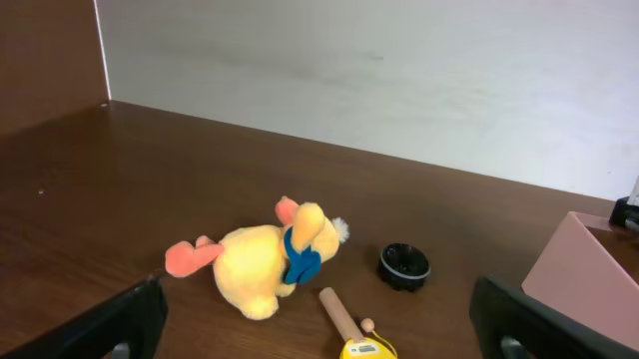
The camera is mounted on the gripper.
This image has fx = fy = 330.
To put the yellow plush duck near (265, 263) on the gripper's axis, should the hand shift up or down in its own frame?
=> down
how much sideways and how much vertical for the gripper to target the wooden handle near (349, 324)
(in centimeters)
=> right 2.5 cm, down 15.7 cm
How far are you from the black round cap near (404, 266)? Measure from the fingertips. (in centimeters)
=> ~26.9 cm
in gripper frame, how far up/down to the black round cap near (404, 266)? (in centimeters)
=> down 16.1 cm
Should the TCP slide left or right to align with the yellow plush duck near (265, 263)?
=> left
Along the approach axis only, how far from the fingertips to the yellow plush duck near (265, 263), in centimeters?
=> ~13.6 cm
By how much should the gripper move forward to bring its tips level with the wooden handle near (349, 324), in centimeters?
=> ~12.0 cm
